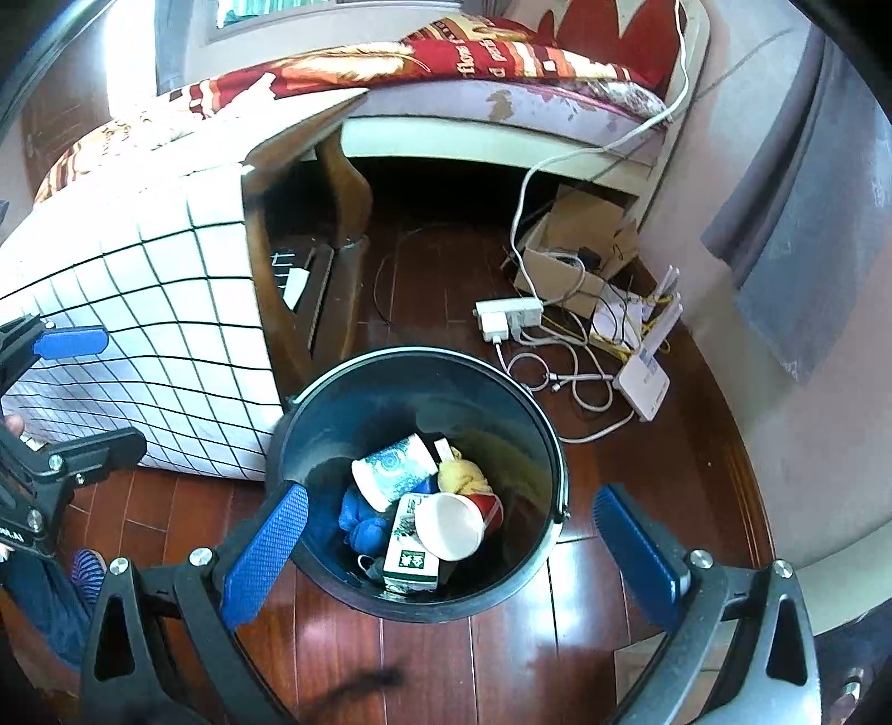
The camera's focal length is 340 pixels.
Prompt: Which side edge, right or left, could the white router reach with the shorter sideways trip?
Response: right

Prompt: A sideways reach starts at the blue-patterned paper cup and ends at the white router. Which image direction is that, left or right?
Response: right

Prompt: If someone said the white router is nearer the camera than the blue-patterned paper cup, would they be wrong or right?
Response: wrong

